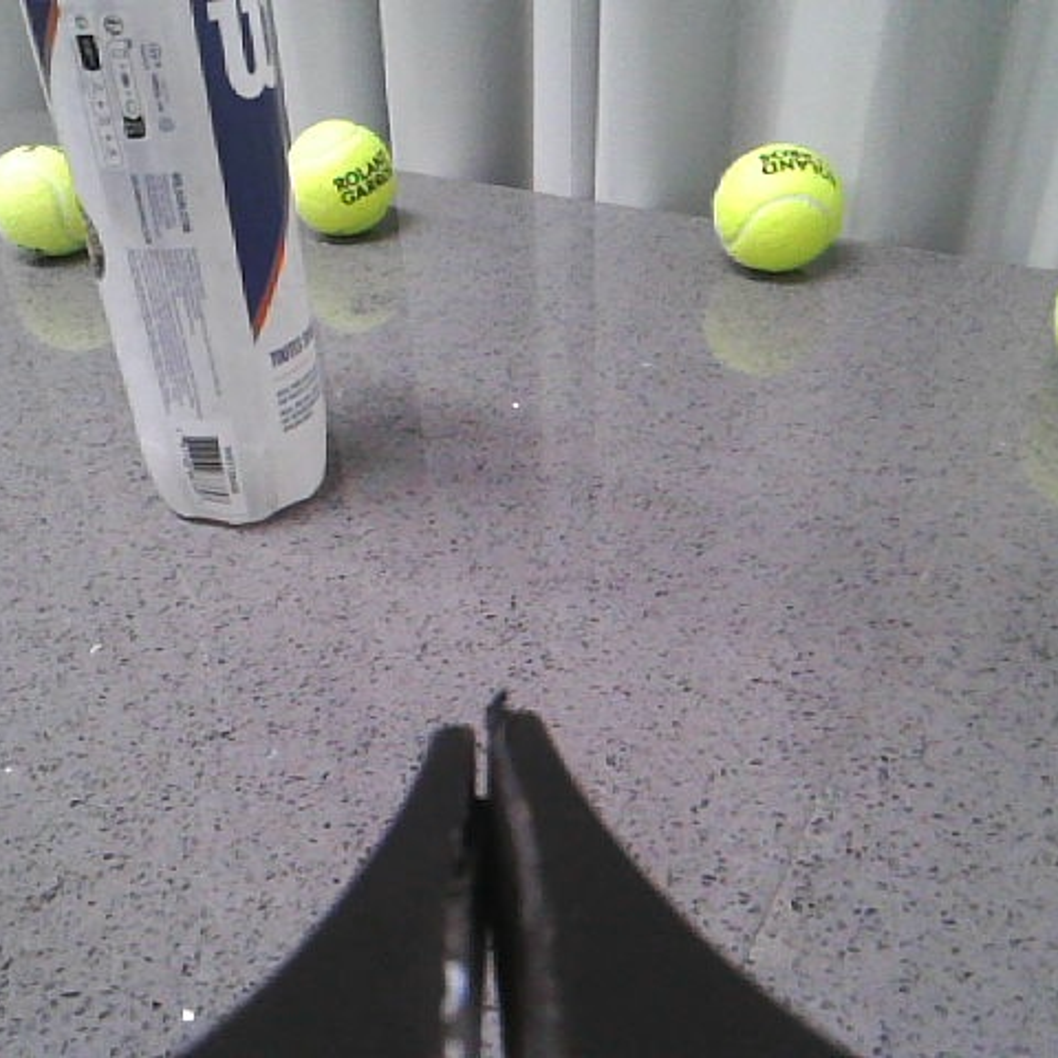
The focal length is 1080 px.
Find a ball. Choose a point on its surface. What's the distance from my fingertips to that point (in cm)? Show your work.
Where the fingertips would meet: at (496, 801), depth ≈ 11.7 cm
Ball: at (776, 203), depth ≈ 57.1 cm
Ahead = object depth − fingertip depth = 57.1 − 11.7 = 45.4 cm
Right of the fingertips ≈ 15.8 cm
Down from the fingertips ≈ -18.9 cm
Total distance = √(ahead² + right² + down²) = √(45.4² + 15.8² + (-18.9)²) = 51.7 cm
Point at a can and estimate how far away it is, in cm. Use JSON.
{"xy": [164, 98], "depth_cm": 32.7}
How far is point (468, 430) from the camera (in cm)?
48.3
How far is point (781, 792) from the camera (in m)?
0.309
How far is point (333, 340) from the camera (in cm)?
56.5
